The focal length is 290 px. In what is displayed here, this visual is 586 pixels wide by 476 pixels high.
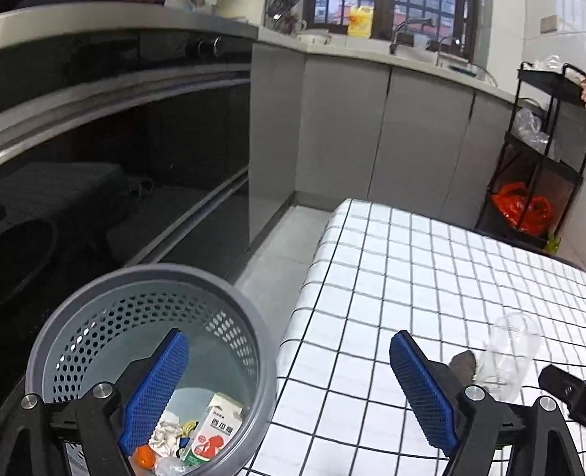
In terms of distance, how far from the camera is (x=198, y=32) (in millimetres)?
414

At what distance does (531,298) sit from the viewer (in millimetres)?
350

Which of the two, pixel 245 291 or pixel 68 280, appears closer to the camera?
pixel 68 280

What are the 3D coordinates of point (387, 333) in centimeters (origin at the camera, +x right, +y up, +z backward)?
(10.7, -10.5, -29.7)

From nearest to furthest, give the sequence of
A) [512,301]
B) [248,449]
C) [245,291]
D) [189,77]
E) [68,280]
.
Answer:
[248,449] → [68,280] → [512,301] → [189,77] → [245,291]

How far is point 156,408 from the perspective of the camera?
0.07 metres

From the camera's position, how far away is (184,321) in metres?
0.36

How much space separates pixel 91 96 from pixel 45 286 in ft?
0.85

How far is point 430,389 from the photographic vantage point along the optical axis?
0.234 ft

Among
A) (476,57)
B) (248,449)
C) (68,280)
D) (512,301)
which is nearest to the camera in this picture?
(248,449)

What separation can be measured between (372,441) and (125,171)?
0.47 metres

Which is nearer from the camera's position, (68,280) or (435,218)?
(68,280)

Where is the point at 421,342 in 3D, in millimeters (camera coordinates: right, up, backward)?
(145, -115, -285)

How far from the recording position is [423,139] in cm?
106.6

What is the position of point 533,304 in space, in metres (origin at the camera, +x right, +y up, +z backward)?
(0.396, -0.100, -0.339)

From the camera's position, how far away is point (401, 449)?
0.606 feet

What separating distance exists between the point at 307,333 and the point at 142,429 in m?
0.24

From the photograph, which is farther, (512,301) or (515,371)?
(512,301)

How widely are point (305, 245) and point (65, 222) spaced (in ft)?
3.10

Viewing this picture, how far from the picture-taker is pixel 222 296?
0.30m

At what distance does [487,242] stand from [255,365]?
1.595 feet

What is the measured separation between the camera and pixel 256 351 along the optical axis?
25.0 centimetres

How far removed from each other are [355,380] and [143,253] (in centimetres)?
41.4
